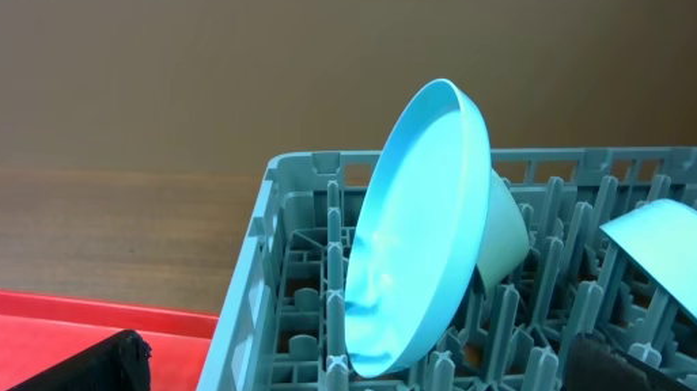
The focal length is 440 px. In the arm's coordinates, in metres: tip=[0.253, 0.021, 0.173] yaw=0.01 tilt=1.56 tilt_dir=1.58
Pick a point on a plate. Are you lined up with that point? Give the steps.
Plate: pixel (415, 235)
Where the gripper would land if lowered vertically: below the image
Offset right in the image ≈ 0.042 m
Offset up in the image ≈ 0.206 m
Image right, in the arm's axes = (cos(yaw), sin(yaw)) = (cos(0.01), sin(0.01)) = (1.000, 0.010)
Image up, in the arm's axes = (-sin(yaw), cos(yaw)) = (-0.010, 1.000)
Move = offset right * image right + offset up * image up = 0.042 * (1.000, 0.010) + 0.206 * (-0.010, 1.000) = (0.040, 0.206) m
Target = tip + move = (0.253, 0.021) + (0.040, 0.206) = (0.293, 0.227) m
Length of the move = sqrt(0.040^2 + 0.206^2) = 0.210 m
Lined up (within 0.02 m)? 0.210 >= 0.02, so no
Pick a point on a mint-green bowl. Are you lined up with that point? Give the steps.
Mint-green bowl: pixel (506, 226)
Where the gripper would land if lowered vertically: below the image
Offset right in the image ≈ 0.105 m
Offset up in the image ≈ 0.202 m
Image right, in the arm's axes = (cos(yaw), sin(yaw)) = (cos(0.01), sin(0.01)) = (1.000, 0.010)
Image up, in the arm's axes = (-sin(yaw), cos(yaw)) = (-0.010, 1.000)
Move = offset right * image right + offset up * image up = 0.105 * (1.000, 0.010) + 0.202 * (-0.010, 1.000) = (0.103, 0.203) m
Target = tip + move = (0.253, 0.021) + (0.103, 0.203) = (0.356, 0.224) m
Length of the move = sqrt(0.103^2 + 0.203^2) = 0.228 m
Lined up (within 0.02 m)? 0.228 >= 0.02, so no
